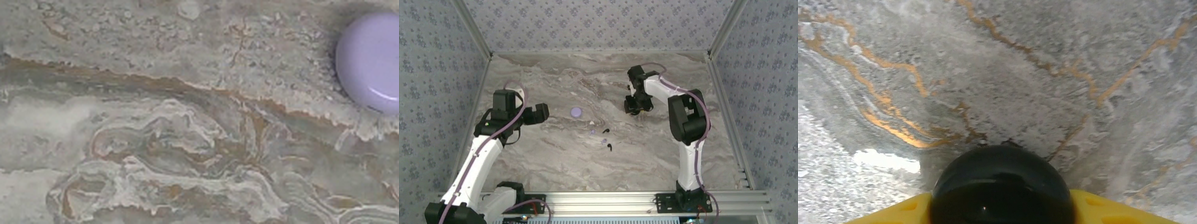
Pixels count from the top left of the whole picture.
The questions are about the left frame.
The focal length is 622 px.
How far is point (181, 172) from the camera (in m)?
0.271
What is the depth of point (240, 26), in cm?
29.8
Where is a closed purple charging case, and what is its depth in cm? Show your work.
Location: (385, 62)
Edges: (384, 11), (384, 114)
Size in the image = 114 − 11 = 103 px
Actual size ≈ 4.9 cm
Distance = focal length × actual size / size in the image = 622 × 4.9 / 103 = 29.6 cm
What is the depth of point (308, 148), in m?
0.289
